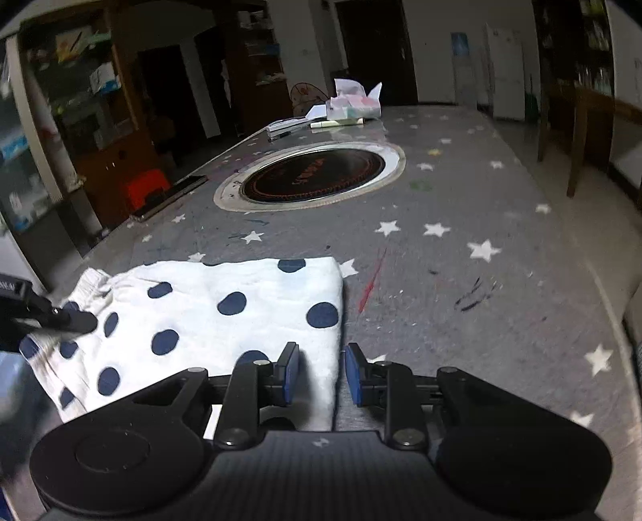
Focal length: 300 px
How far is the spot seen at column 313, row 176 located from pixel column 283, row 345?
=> About 13.7 inches.
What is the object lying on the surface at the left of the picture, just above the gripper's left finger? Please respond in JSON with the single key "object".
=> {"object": "white cloth with dark blue polka dots"}
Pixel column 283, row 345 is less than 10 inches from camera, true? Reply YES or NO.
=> YES.
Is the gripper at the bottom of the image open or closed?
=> The gripper is open, with a gap between its two fingers.
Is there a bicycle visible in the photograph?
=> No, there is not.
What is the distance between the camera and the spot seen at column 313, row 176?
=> About 17.5 inches.
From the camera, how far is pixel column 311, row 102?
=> About 144.4 inches.
